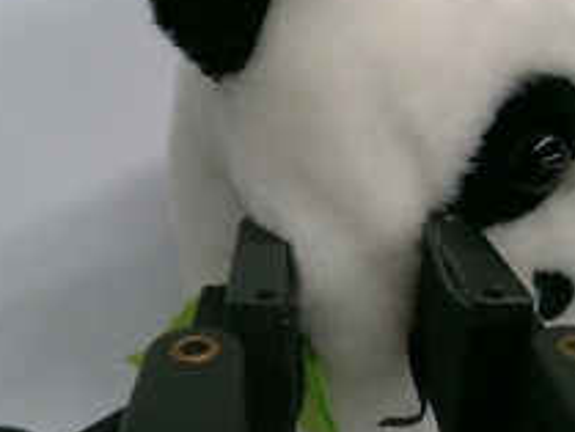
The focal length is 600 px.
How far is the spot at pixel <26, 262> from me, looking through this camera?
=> 0.148 meters
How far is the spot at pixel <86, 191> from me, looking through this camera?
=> 0.163 meters
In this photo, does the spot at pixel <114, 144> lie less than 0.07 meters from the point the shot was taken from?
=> No
